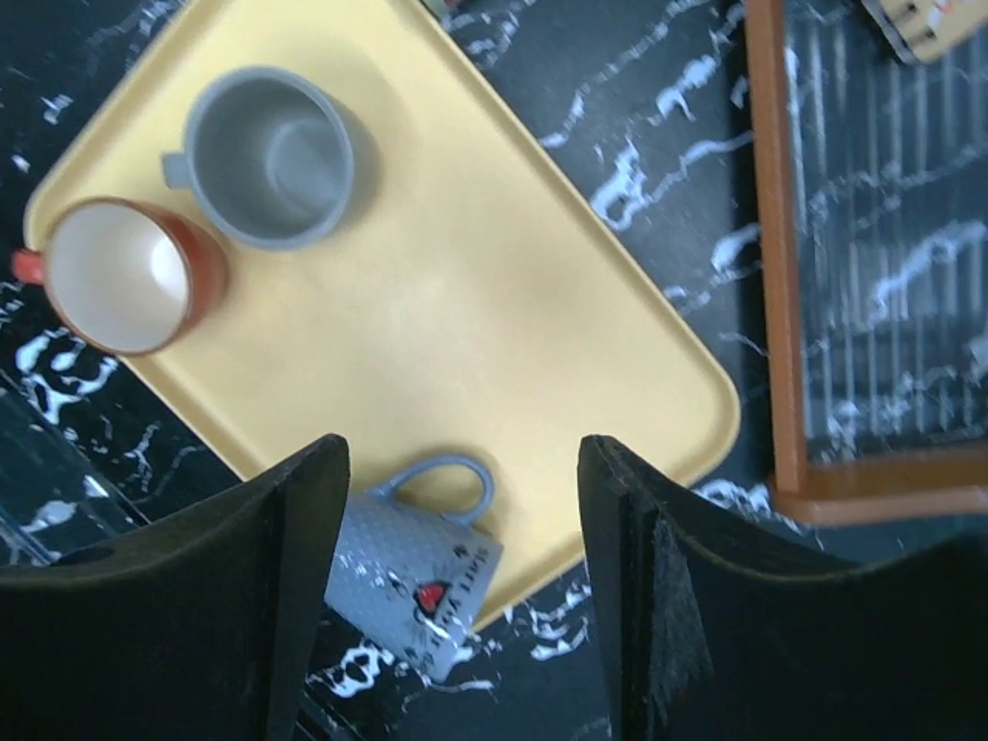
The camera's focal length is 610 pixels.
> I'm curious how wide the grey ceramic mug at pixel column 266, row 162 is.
Approximately 0.067m.
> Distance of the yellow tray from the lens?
Approximately 0.290m.
